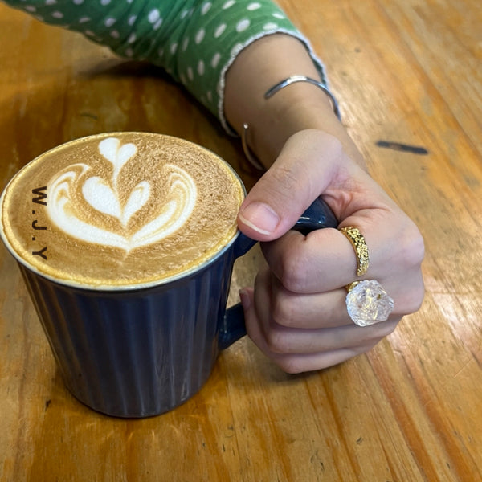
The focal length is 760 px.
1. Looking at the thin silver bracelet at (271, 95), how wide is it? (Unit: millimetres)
51 millimetres.
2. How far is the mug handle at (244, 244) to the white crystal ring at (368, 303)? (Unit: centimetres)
5.4 centimetres.
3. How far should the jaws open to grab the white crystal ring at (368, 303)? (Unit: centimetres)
2.0 centimetres.
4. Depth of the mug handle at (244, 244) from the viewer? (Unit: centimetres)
27.3 centimetres.
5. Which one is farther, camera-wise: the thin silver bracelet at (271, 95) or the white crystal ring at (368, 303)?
The thin silver bracelet.
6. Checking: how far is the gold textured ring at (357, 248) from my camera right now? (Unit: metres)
0.281 metres.
